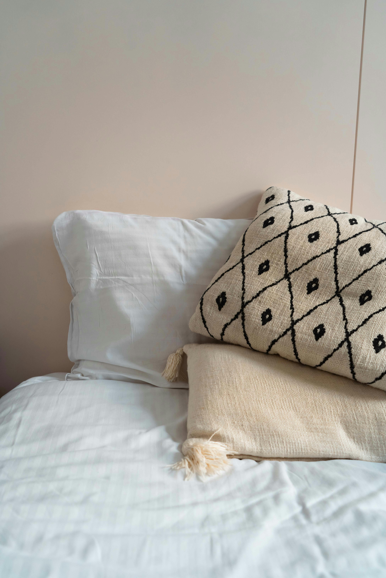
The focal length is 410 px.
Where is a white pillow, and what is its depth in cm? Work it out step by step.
Location: (137, 288)
Edges: (78, 378), (180, 219)
Size in pixels = √((180 - 78)² + (378 - 219)²) = 189 px
Real size ≈ 57.1 cm
Depth = focal length · real size / size in pixels = 410 · 57.1 / 189 = 123.9 cm
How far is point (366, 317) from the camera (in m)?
0.973
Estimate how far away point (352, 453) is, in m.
0.913
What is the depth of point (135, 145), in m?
1.322
